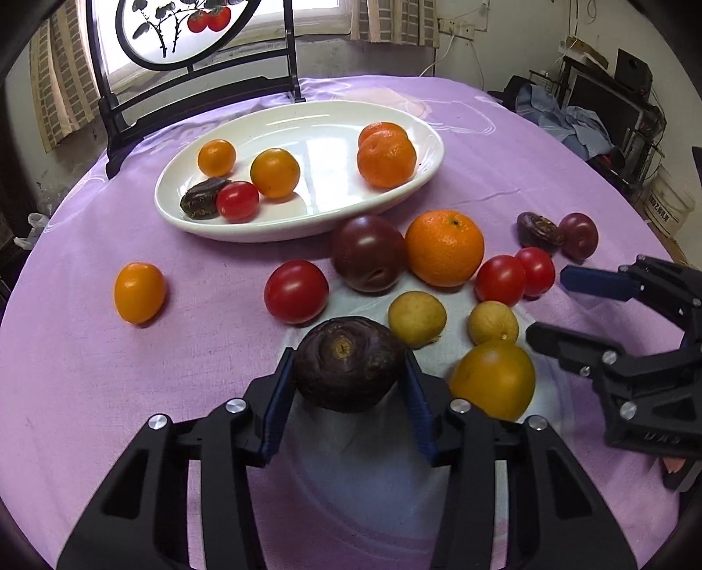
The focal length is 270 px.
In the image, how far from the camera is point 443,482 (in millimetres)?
88

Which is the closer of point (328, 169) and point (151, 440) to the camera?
point (151, 440)

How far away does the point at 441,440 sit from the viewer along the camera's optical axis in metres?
0.066

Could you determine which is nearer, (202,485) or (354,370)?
(202,485)

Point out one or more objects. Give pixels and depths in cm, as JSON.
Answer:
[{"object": "plum", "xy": [367, 253], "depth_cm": 12.8}, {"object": "white oval plate", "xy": [307, 229], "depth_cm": 13.8}, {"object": "dark wrinkled passion fruit", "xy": [347, 373], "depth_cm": 9.7}, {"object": "yellow-orange fruit", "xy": [494, 380], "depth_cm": 8.6}, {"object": "small orange fruit", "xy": [138, 291], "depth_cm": 12.3}]

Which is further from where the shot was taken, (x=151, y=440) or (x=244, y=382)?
(x=244, y=382)

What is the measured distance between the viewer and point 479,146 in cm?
26.9

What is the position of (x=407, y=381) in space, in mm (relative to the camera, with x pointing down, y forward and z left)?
(36, 99, -24)

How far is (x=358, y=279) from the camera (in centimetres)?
13.4

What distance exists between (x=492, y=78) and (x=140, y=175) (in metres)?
1.454

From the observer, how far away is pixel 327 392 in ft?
0.315

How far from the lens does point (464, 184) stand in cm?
21.8

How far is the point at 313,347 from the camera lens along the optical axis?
0.108 m

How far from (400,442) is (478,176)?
24.3cm

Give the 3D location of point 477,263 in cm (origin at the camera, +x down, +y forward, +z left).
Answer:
(-1.3, 13.1, -6.9)

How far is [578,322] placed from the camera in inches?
5.14

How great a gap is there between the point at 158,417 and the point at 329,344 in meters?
0.072
